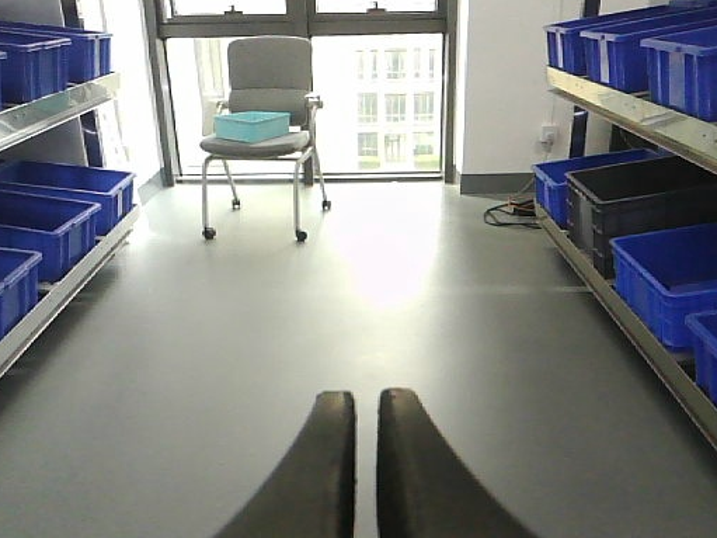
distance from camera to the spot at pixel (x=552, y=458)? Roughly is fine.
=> Roughly 1.6m from the viewpoint.
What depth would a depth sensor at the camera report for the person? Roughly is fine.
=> I can't find the person in this picture.
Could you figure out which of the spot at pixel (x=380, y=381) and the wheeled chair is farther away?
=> the wheeled chair
